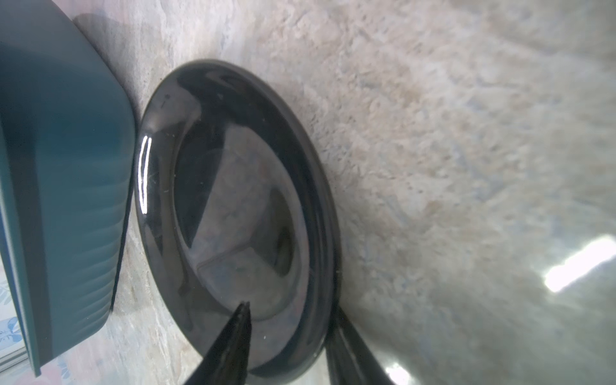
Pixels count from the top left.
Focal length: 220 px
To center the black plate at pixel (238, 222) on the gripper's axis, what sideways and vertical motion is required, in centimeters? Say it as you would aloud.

Three centimetres left, then two centimetres up

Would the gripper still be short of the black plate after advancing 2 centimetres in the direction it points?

Yes

